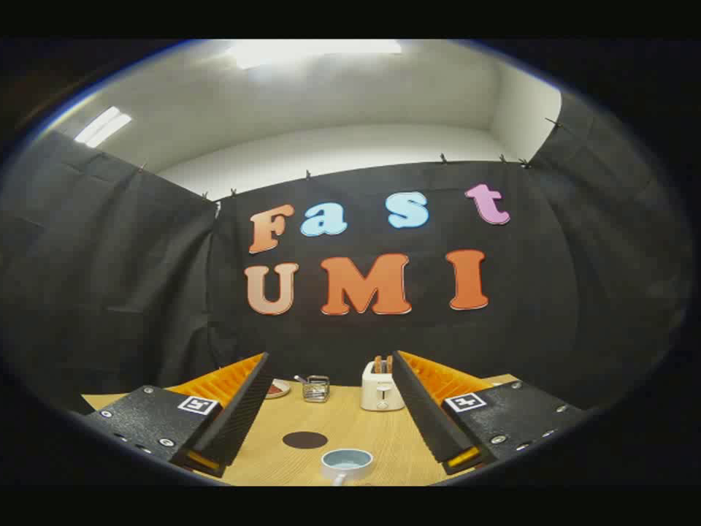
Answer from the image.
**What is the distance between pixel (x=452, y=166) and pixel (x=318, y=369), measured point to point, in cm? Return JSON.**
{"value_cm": 129}

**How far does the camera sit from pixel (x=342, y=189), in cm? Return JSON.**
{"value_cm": 116}

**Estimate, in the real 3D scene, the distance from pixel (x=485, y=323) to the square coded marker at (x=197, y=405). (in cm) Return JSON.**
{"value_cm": 102}

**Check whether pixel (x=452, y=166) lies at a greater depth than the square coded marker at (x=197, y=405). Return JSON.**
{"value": true}

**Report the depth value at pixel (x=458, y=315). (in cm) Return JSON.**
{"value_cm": 88}

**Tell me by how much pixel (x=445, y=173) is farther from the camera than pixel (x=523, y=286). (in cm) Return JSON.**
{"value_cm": 22}

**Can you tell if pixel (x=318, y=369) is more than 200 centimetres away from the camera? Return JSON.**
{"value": false}

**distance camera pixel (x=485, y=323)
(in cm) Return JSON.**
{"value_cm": 84}

